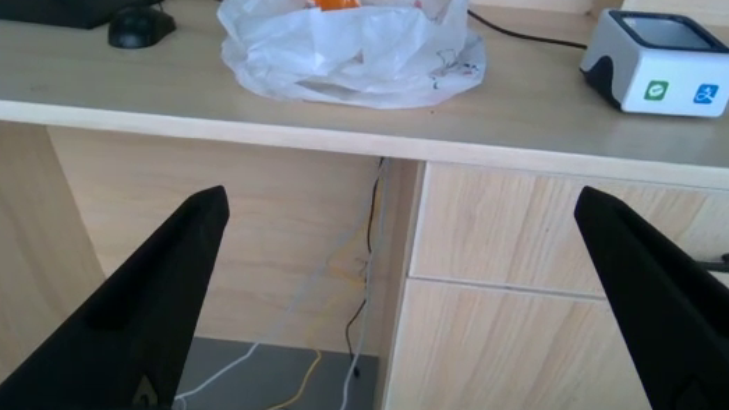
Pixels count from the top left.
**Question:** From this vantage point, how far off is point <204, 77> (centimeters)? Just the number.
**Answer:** 44.8

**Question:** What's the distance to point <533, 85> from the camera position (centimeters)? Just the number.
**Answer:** 48.0

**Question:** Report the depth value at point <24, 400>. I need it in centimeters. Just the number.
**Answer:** 6.5

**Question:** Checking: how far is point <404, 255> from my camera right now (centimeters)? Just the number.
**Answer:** 44.9

